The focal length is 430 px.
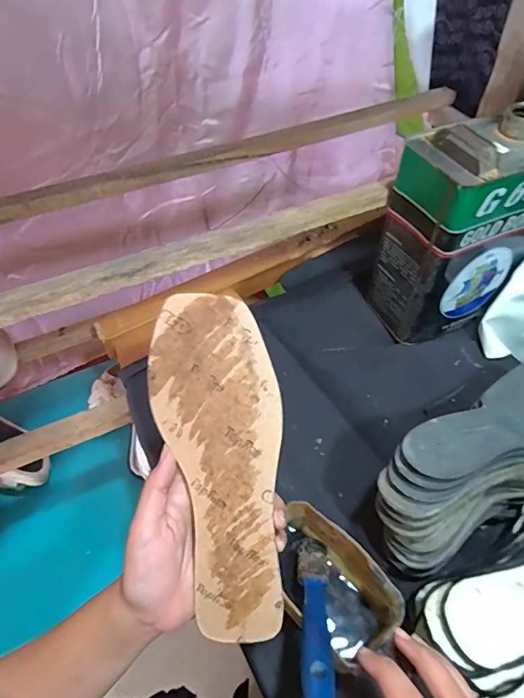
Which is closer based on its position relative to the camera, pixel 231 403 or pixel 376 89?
pixel 231 403

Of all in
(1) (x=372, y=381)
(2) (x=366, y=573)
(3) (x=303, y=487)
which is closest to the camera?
(2) (x=366, y=573)

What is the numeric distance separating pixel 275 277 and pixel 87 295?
0.341 metres

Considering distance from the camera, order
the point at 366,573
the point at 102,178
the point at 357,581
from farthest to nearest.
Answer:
the point at 102,178 → the point at 357,581 → the point at 366,573

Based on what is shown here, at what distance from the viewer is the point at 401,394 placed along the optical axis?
56.7 cm

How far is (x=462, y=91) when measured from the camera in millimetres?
750

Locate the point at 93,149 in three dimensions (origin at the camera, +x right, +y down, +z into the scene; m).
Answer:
(-0.319, -0.379, 0.823)

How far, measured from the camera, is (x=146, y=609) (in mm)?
271

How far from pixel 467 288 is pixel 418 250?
88 mm

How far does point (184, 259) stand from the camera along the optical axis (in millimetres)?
444

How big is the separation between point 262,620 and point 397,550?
0.156 meters

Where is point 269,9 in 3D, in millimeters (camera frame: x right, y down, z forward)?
(15, -659, 838)

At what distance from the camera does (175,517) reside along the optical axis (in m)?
0.286

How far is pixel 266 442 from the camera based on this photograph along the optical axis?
282mm

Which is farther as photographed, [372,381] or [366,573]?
[372,381]

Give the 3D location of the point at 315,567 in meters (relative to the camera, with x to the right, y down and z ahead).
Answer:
(0.047, 0.193, 0.384)

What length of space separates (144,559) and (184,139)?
84.9 centimetres

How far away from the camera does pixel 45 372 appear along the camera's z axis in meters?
1.012

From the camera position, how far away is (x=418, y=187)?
48.6cm

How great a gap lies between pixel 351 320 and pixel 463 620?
0.387 m

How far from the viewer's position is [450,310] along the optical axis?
21.63 inches

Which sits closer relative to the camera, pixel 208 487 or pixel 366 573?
pixel 208 487

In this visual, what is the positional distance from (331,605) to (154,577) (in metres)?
0.201
